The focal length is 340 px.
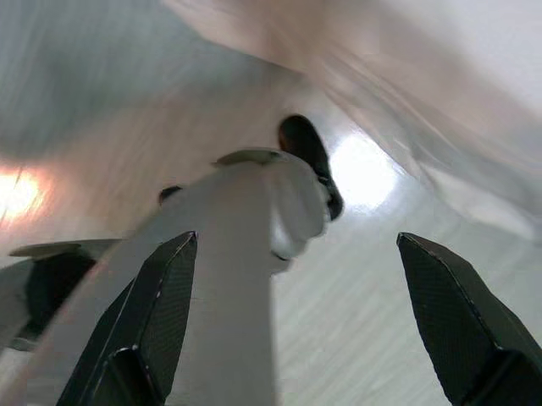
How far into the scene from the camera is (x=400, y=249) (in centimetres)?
11.5

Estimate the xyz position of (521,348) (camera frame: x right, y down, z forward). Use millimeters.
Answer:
(48, 29, 66)

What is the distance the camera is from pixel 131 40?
0.59 metres

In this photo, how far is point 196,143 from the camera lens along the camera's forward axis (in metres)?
0.60

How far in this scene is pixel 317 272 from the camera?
0.60 m

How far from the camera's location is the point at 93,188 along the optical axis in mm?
653

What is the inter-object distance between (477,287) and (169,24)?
61.9cm

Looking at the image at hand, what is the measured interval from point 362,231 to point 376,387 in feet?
0.97

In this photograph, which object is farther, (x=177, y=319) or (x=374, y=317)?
(x=374, y=317)

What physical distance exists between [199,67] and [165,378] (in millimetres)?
570

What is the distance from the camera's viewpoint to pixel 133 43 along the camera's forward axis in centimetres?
59.2

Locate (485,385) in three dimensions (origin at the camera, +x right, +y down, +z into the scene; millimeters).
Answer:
(44, 39, 71)

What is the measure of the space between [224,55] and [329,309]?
468 mm

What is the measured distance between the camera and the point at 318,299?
608 millimetres

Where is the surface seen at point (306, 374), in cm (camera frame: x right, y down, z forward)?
(6.2, 33.0, 63.4)

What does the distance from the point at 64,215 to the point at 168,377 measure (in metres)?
0.71

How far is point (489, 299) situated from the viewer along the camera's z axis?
3.01 inches

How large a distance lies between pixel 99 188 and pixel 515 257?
73.1 cm

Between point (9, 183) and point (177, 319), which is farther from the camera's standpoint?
point (9, 183)

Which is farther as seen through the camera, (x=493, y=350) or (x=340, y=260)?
(x=340, y=260)

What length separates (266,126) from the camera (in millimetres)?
574
